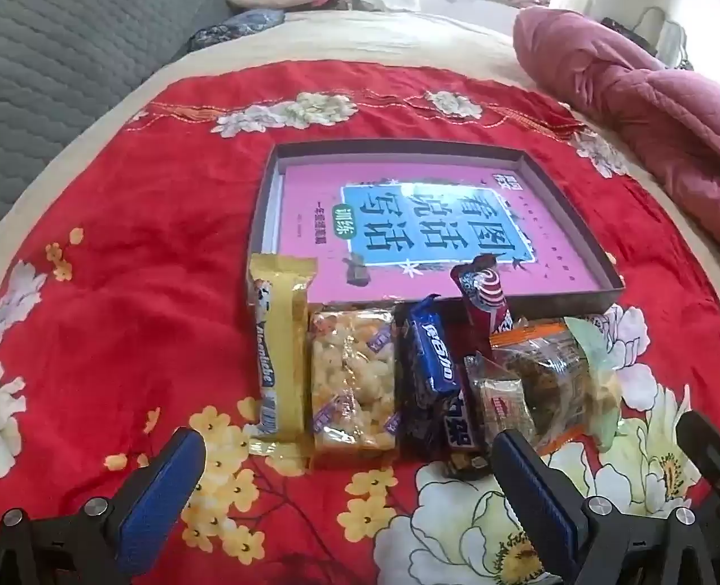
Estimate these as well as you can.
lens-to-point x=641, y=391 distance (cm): 20
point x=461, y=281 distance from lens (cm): 20
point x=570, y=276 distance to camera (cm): 28
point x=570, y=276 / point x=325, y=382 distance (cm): 24
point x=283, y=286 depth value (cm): 19
